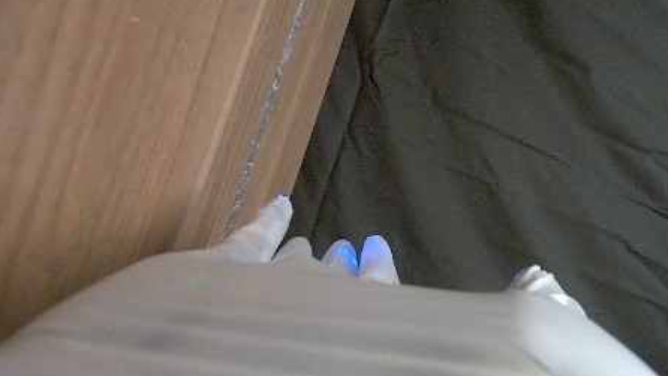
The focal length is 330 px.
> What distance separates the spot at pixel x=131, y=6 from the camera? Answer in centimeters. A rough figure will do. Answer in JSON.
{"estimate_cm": 13}
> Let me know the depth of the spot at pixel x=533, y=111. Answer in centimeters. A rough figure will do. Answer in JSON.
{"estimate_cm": 60}
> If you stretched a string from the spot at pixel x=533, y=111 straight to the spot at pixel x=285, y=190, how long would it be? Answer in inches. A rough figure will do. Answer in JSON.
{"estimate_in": 18}
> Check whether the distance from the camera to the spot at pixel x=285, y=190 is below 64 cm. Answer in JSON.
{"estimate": true}
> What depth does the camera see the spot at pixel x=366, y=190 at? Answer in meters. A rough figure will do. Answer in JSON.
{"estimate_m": 0.56}
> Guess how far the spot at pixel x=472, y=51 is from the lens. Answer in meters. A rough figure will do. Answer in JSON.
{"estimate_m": 0.60}
